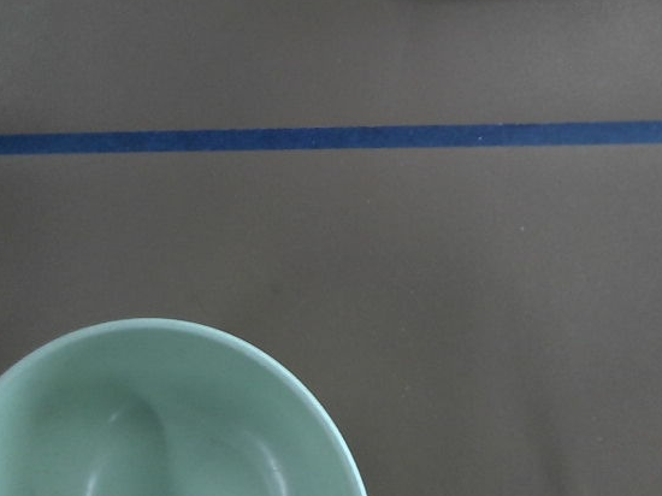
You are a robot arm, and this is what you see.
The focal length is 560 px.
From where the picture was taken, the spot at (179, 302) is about 0.235 meters away.
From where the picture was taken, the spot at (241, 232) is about 0.238 meters away.
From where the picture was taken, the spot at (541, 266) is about 0.222 meters away.
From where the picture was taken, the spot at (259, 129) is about 0.245 meters away.
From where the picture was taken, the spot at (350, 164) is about 0.238 meters away.
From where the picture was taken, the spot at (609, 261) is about 0.220 meters away.
